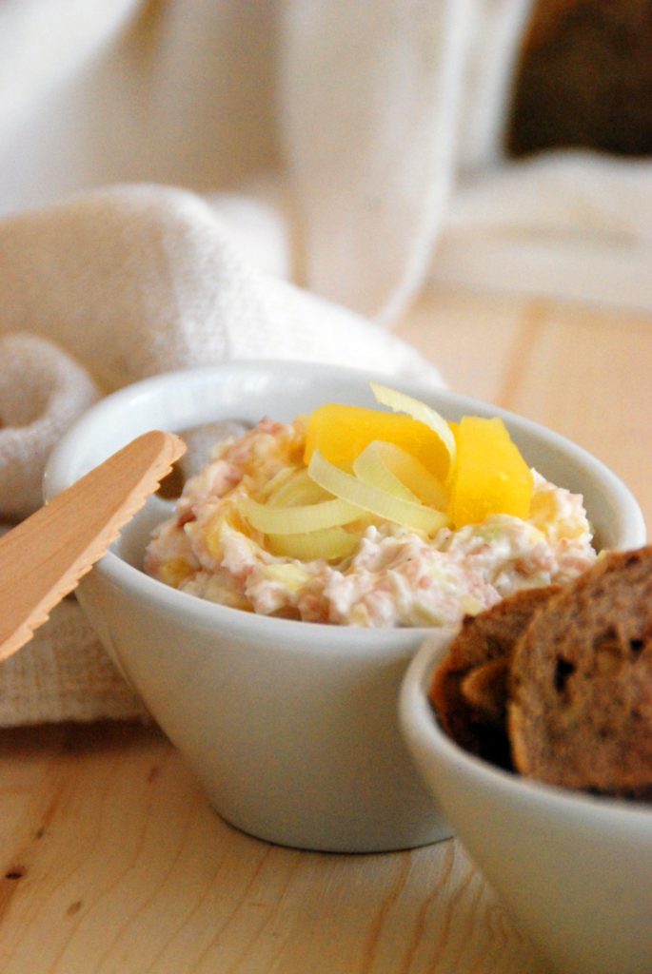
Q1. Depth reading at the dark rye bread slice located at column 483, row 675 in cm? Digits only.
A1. 31.5

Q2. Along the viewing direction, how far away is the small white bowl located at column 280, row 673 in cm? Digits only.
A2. 33.6

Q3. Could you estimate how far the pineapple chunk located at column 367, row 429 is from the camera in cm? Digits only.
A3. 38.7

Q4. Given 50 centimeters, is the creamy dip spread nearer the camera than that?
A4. yes

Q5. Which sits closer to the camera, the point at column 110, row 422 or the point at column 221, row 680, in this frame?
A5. point at column 221, row 680

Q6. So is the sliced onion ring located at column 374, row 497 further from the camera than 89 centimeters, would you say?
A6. no

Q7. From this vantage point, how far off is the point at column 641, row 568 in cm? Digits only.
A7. 33.1

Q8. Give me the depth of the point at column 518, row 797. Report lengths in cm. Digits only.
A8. 29.4

